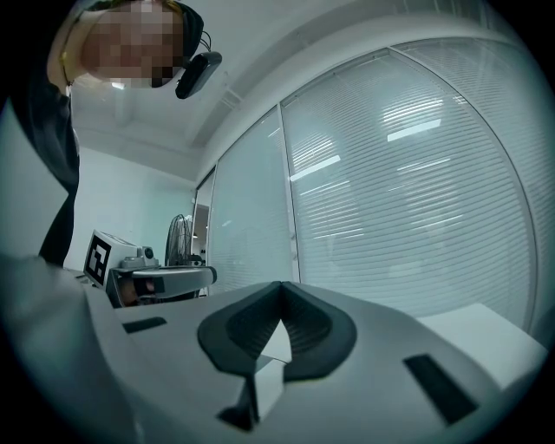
**Guess how far the surface at x=159, y=208 is from the lens. Round it.**
about 156 cm

**Checking: how far is the surface at x=395, y=150 from the surface at x=401, y=239? Round it.**
about 35 cm

**How far off is the surface at x=238, y=242 from whoever took this picture? Round it.**
about 92 cm

